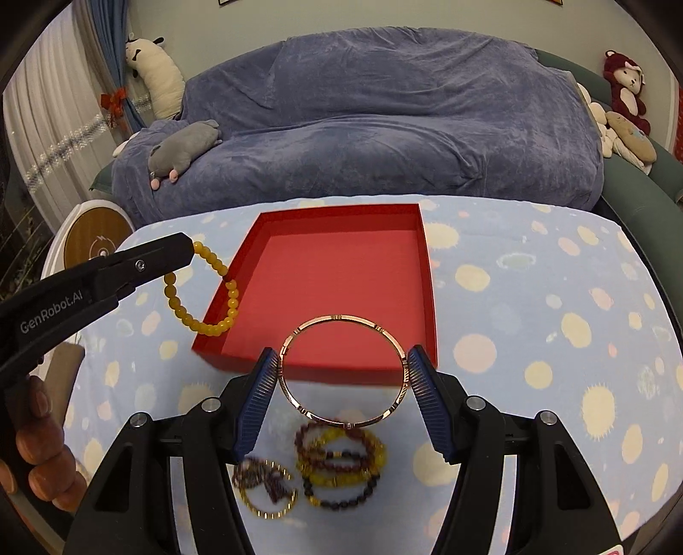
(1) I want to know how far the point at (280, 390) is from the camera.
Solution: 249 mm
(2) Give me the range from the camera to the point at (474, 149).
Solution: 712 mm
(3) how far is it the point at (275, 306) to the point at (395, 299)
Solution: 147 mm
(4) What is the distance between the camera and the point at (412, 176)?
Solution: 794 mm
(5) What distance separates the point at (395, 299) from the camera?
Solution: 302 mm
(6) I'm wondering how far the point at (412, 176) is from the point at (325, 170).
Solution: 287 mm
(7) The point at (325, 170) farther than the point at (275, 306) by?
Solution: 495 mm
